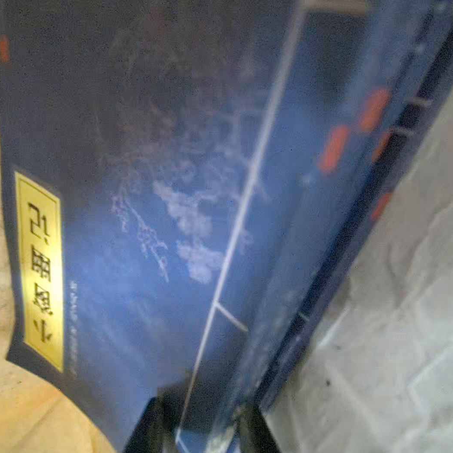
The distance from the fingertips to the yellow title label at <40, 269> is 8.8 centimetres.
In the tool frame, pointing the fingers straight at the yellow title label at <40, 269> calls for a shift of 7.1 centimetres left and 2.7 centimetres up.
